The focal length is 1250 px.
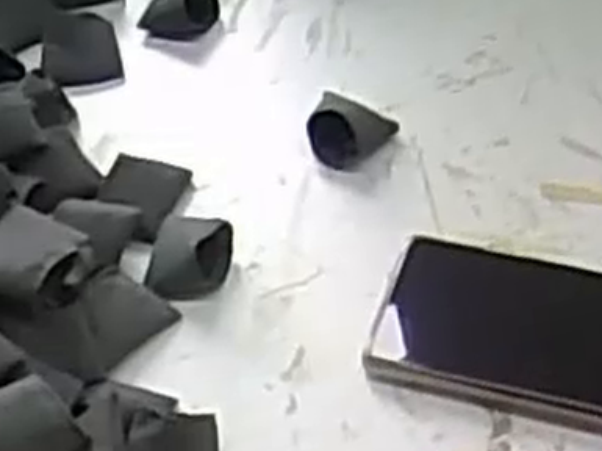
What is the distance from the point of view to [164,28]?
2.287 ft

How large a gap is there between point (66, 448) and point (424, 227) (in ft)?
0.656

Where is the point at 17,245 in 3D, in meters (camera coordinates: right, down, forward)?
(-0.116, 0.008, 0.535)

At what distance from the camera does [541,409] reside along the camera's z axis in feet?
1.720

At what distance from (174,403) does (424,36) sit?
252 millimetres

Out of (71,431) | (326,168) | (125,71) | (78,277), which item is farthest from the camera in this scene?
(125,71)

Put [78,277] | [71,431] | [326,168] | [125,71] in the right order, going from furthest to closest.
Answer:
[125,71] → [326,168] → [78,277] → [71,431]

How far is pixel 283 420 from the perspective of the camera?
54.4 cm

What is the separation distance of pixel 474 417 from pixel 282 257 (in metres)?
0.125

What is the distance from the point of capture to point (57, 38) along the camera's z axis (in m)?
0.688

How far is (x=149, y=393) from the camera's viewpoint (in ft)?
1.813

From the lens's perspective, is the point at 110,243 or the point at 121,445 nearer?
the point at 121,445

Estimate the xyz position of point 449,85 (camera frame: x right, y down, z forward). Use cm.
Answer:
(7.9, -7.4, 65.8)

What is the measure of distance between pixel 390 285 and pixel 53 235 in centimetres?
15.1

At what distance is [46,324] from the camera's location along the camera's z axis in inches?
21.05

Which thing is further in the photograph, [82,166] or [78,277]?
[82,166]

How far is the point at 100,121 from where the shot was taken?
66.2 cm

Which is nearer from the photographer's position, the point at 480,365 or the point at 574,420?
the point at 574,420

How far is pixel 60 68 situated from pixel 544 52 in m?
0.257

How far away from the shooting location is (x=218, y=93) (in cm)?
67.0

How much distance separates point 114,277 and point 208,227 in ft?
0.159

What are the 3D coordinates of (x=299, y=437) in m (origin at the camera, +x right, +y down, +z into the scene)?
(0.000, 0.090, 0.537)

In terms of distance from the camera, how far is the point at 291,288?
1.927ft
